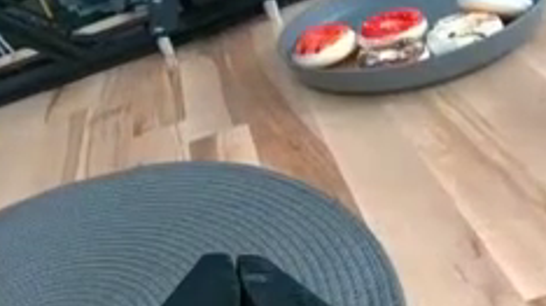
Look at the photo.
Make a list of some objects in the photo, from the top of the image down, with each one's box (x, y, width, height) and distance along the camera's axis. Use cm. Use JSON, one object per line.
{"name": "red frosted donut", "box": [359, 9, 68, 40], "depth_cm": 54.4}
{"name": "white frosted donut", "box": [427, 12, 77, 44], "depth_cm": 50.2}
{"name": "white frosted donut", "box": [292, 23, 65, 47], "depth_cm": 55.4}

